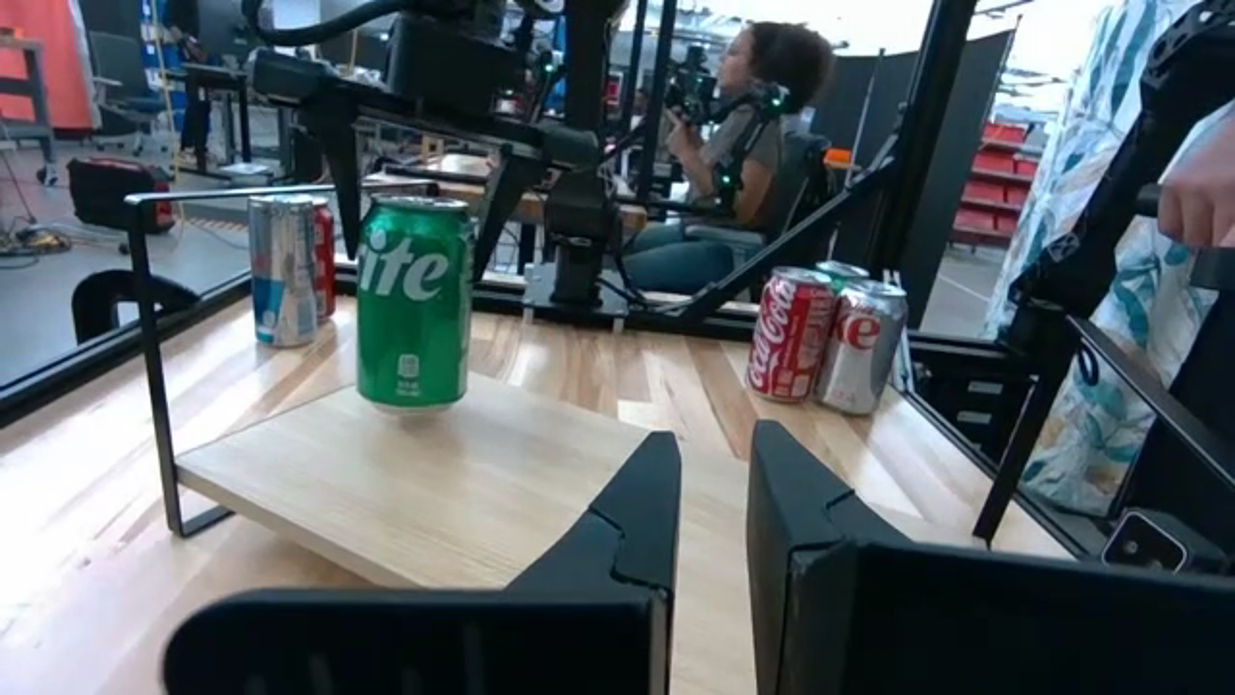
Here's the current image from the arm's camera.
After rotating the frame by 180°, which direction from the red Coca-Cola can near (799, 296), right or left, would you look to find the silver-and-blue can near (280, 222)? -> right
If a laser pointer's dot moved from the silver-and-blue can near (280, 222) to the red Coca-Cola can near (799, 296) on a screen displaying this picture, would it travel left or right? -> right
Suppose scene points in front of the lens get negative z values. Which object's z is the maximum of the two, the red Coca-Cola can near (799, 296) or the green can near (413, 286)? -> the green can
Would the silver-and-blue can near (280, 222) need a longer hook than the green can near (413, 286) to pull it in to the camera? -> yes
